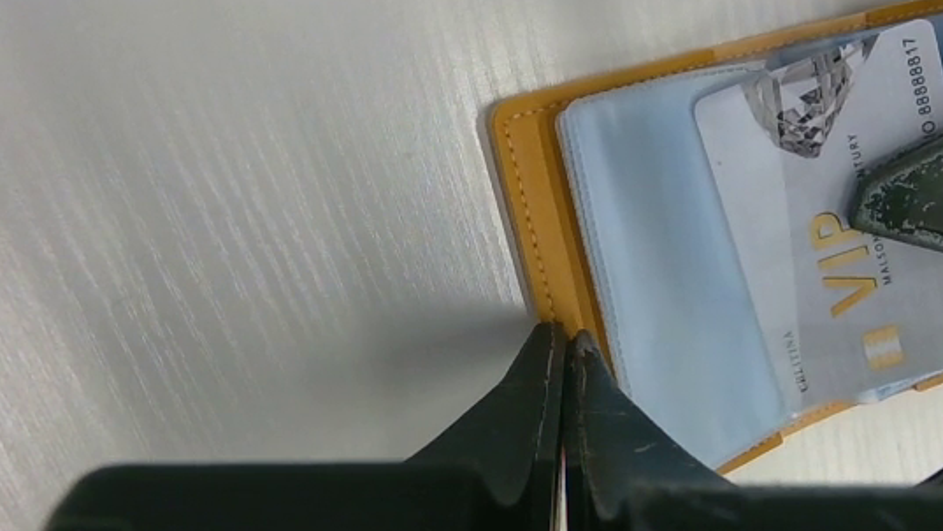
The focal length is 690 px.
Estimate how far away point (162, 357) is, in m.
0.12
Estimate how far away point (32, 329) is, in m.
0.11
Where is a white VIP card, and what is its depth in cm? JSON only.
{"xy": [861, 312], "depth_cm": 16.9}
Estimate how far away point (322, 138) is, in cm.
12.8
